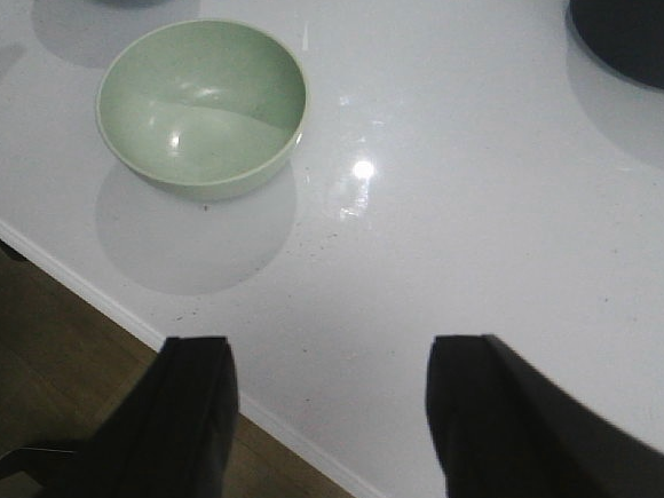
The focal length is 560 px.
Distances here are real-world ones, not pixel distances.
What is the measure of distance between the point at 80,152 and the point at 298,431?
0.814 feet

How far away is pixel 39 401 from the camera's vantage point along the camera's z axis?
3.327ft

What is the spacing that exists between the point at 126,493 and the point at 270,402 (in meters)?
0.268

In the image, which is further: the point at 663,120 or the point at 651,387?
the point at 663,120

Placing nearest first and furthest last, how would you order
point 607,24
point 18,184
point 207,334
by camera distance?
point 207,334, point 18,184, point 607,24

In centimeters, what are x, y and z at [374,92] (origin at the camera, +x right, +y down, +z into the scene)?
(3.4, -12.3, 43.9)

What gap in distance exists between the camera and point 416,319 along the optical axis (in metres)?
0.362

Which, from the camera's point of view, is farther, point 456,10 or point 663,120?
point 456,10

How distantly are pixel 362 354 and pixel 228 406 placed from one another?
0.249m

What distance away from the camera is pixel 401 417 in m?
0.337

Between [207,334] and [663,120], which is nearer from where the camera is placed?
[207,334]

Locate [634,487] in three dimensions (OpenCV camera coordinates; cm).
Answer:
(3.6, 2.8, 7.0)

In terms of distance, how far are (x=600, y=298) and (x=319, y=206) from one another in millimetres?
194

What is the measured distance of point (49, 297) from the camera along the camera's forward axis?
1.092 meters

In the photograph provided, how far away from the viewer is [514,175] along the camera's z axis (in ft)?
1.353

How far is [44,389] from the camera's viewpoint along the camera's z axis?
1.022m

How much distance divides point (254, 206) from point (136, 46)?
0.132m

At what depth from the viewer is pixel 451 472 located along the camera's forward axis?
0.097m

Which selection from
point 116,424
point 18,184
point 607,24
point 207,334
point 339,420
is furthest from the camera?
point 607,24

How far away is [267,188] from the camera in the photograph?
1.301 feet

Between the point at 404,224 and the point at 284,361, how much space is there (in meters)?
0.124

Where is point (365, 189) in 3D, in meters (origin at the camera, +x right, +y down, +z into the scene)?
(0.024, -0.042, 0.400)

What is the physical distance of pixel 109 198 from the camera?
0.387 m
